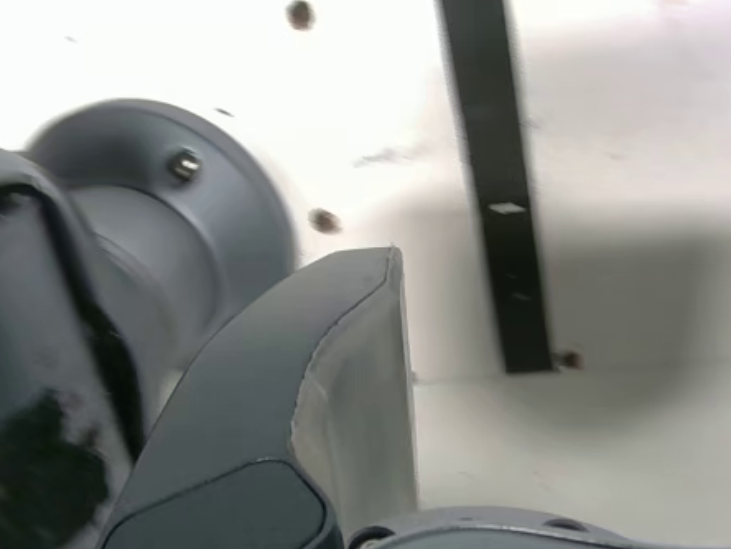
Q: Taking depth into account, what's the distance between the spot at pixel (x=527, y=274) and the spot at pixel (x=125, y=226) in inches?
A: 5.2 inches
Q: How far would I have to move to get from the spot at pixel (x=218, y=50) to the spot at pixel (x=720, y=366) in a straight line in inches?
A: 8.0 inches
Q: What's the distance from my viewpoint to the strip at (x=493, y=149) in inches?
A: 8.0 inches
